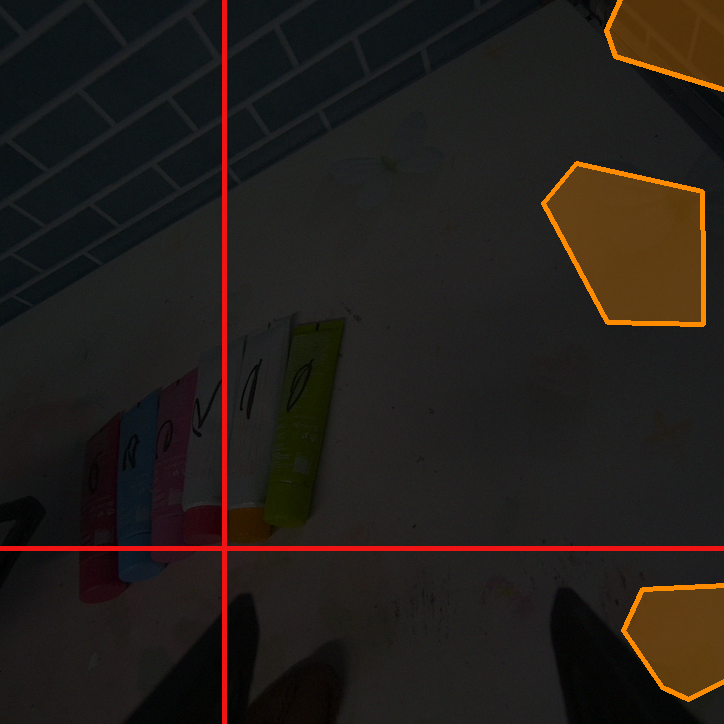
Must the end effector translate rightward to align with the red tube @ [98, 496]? no
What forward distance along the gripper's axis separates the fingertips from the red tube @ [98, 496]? 19.8 cm
